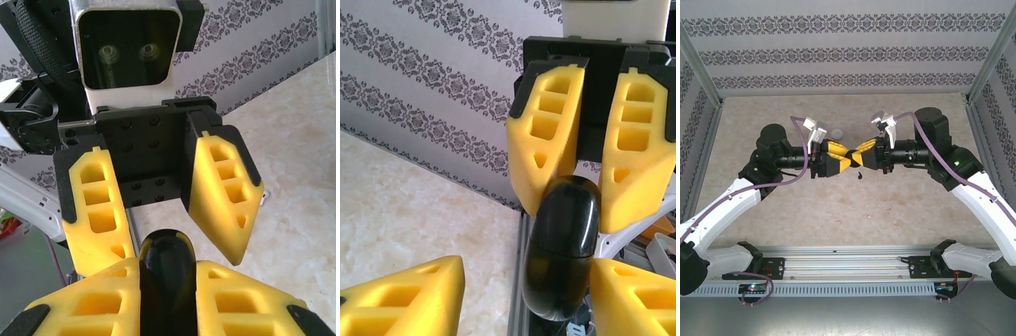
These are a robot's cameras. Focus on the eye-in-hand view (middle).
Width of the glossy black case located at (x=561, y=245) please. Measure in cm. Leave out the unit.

1.9

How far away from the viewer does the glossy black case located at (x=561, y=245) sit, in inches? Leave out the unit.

3.0

